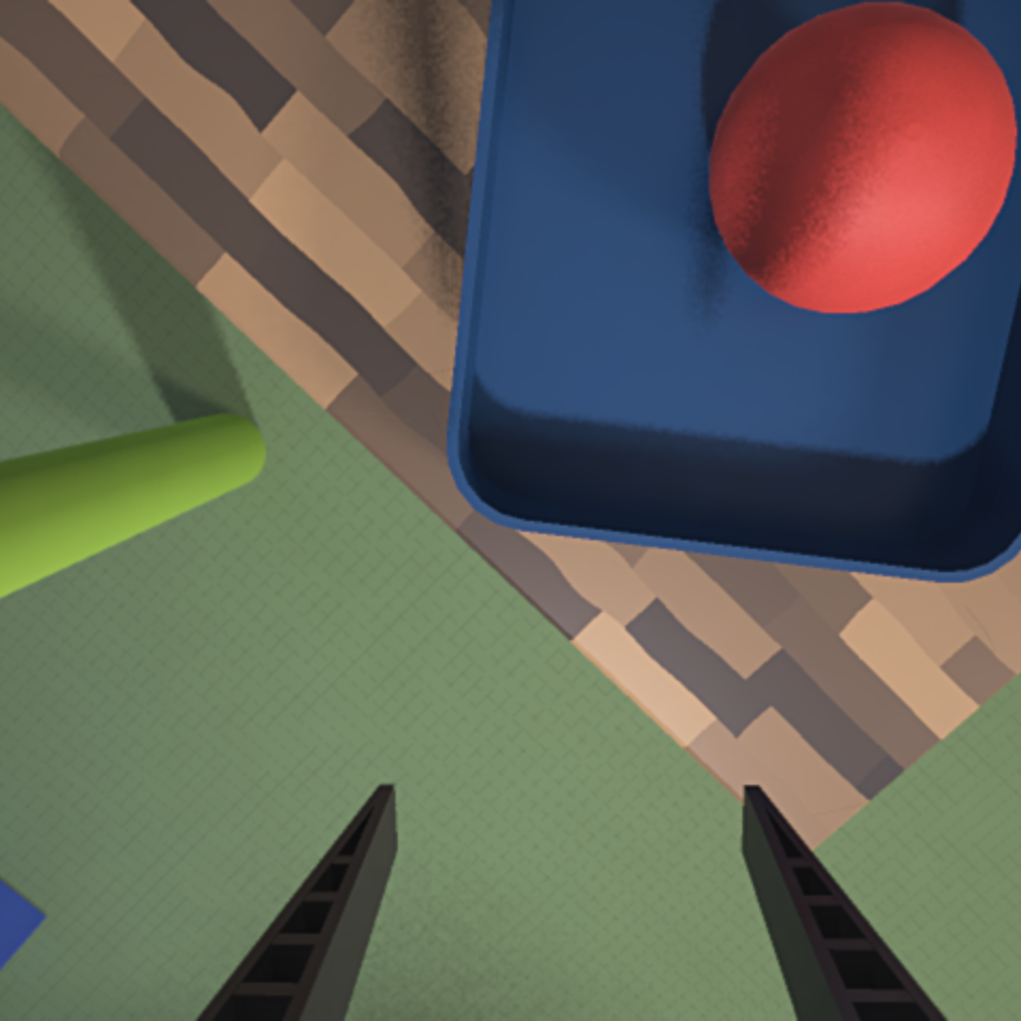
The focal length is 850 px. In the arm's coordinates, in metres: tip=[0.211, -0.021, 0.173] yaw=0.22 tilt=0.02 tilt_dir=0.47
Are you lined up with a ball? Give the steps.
Ball: pixel (862, 158)
Spot straight below the gripper: (558, 615)
Error right in the picture ≈ 0.061 m
Error up in the picture ≈ 0.117 m
Picture right, in the arm's axes = (cos(yaw), sin(yaw)) = (cos(0.22), sin(0.22)) = (0.976, 0.218)
Picture up, in the arm's axes = (-sin(yaw), cos(yaw)) = (-0.218, 0.976)
Move = error right × picture right + error up × picture up = 0.061 × (0.976, 0.218) + 0.117 × (-0.218, 0.976) = (0.034, 0.127) m
Target = tip + move = (0.211, -0.021) + (0.034, 0.127) = (0.245, 0.106) m
Length of the move = √(0.034² + 0.127²) = 0.131 m
Lined up (within 0.02 m)? 0.131 ≥ 0.02, so no
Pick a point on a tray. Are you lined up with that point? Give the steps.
Tray: pixel (732, 377)
Spot straight below the gripper: (558, 615)
Error right in the picture ≈ 0.051 m
Error up in the picture ≈ 0.072 m
Picture right, in the arm's axes = (cos(yaw), sin(yaw)) = (cos(0.22), sin(0.22)) = (0.976, 0.218)
Picture up, in the arm's axes = (-sin(yaw), cos(yaw)) = (-0.218, 0.976)
Move = error right × picture right + error up × picture up = 0.051 × (0.976, 0.218) + 0.072 × (-0.218, 0.976) = (0.034, 0.081) m
Target = tip + move = (0.211, -0.021) + (0.034, 0.081) = (0.245, 0.060) m
Length of the move = √(0.034² + 0.081²) = 0.088 m
Lined up (within 0.02 m)? 0.088 ≥ 0.02, so no
